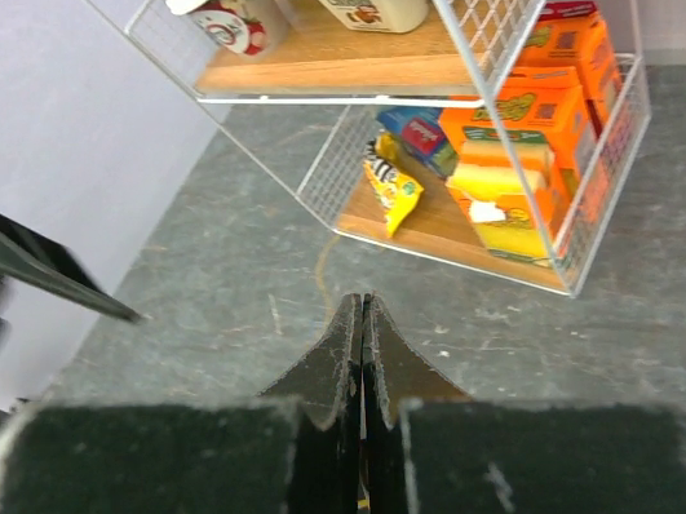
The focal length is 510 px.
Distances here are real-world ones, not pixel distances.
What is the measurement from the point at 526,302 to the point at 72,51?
2.535ft

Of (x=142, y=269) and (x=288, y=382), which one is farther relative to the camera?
(x=142, y=269)

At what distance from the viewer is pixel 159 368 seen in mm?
699

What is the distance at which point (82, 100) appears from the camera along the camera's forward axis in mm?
823

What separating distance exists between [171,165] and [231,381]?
503 mm

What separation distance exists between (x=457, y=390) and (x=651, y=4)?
52.8 centimetres

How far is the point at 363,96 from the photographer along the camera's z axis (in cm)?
31.6

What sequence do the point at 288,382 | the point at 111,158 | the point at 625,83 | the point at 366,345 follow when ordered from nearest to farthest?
the point at 288,382, the point at 366,345, the point at 625,83, the point at 111,158

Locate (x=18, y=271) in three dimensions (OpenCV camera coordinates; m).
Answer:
(-0.129, 0.006, 0.206)

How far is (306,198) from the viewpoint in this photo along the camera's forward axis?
68.8 cm

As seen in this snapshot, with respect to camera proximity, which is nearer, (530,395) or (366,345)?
(366,345)

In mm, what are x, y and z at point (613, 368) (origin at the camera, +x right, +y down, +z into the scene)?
(213, 88, 386)

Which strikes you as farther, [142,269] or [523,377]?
[142,269]

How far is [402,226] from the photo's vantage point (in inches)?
21.78

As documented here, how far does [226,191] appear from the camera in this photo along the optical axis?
807 millimetres

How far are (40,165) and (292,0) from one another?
0.59m

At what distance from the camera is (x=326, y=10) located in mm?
375

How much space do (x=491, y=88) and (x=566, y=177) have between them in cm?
16.4

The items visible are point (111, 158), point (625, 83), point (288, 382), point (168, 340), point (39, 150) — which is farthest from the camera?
point (111, 158)

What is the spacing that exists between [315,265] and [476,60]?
1.363ft

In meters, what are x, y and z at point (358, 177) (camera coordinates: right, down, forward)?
(0.020, -0.099, 0.632)

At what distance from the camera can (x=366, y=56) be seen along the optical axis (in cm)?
31.6

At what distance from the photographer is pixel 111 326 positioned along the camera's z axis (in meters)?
0.81
